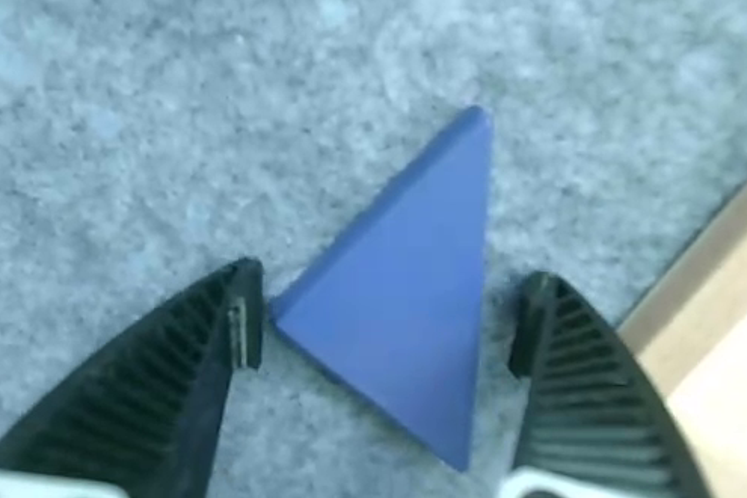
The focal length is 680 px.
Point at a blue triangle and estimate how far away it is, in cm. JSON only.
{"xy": [385, 310], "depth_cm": 11.4}
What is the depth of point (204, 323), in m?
0.11
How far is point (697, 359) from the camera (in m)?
0.12
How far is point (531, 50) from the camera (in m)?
0.11
